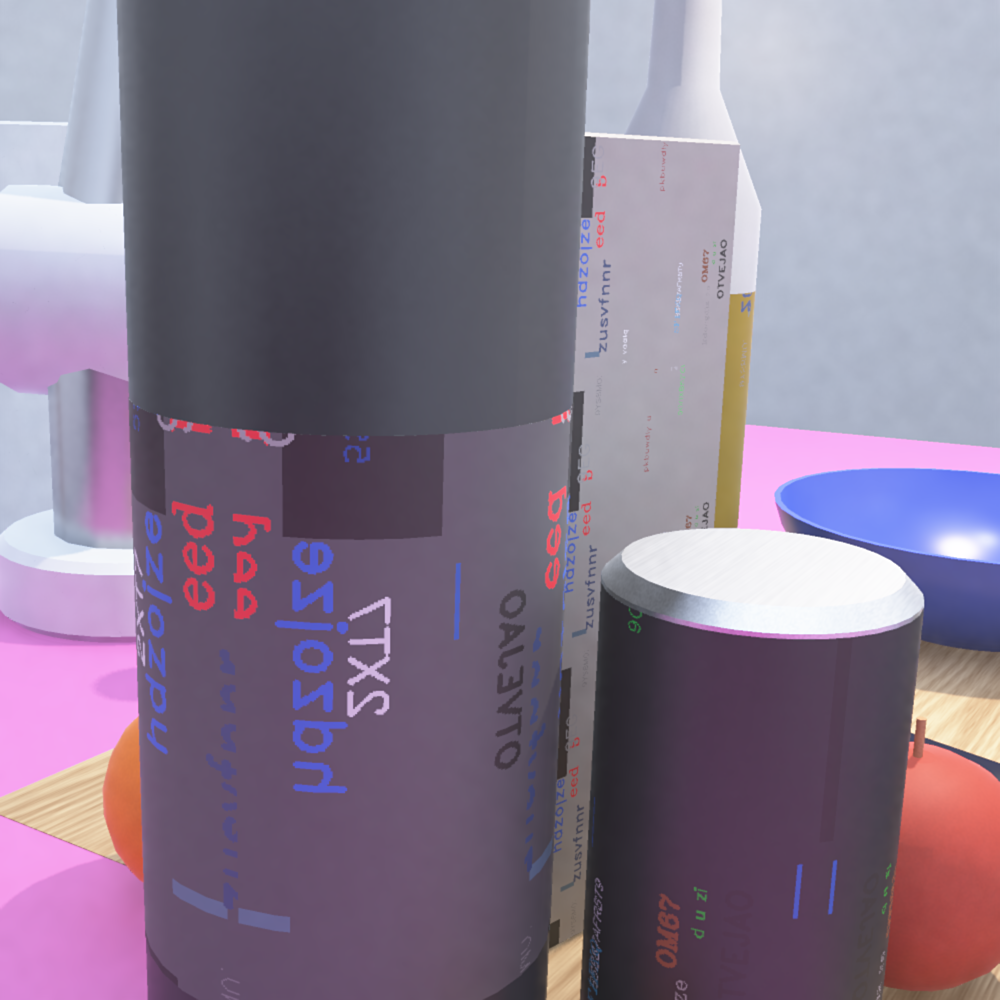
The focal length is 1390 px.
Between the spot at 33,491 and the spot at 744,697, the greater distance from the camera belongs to the spot at 33,491.
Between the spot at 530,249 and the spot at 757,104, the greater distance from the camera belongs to the spot at 757,104.
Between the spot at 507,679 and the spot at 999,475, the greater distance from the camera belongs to the spot at 999,475.
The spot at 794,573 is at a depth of 283 mm.
